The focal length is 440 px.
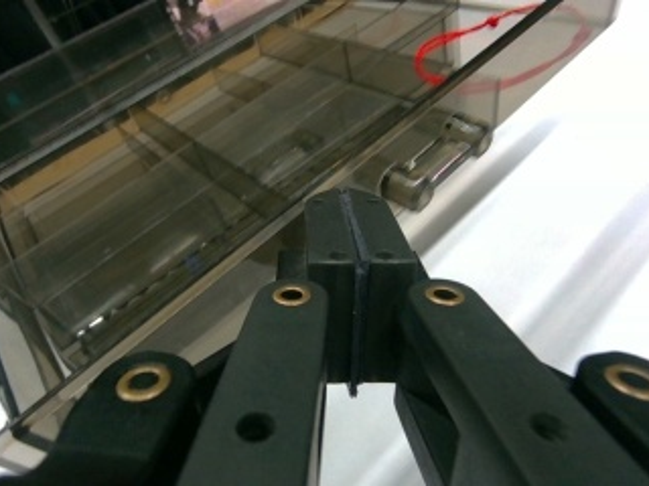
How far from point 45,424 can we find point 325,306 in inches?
1.95

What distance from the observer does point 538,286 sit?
176mm

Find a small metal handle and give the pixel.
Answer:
(433, 160)

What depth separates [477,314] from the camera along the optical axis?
0.07 m

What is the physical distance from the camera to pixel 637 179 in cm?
20.1

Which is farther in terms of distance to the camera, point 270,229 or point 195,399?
point 270,229

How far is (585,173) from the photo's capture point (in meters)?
0.21

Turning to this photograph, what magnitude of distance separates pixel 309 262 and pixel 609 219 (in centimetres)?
16.3

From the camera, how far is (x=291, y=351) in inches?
2.49

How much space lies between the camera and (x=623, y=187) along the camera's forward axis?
20.0cm

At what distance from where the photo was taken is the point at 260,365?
6.0 centimetres

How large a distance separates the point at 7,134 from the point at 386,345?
22.3 centimetres

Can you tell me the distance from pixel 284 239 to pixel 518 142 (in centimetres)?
17.5

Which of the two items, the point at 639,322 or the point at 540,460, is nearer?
the point at 540,460

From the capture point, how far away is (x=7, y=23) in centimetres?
131.8

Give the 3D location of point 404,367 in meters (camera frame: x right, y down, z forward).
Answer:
(0.015, 0.024, 0.085)

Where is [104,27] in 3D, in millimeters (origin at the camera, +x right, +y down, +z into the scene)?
(-118, -116, 231)

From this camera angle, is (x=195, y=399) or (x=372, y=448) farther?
(x=372, y=448)
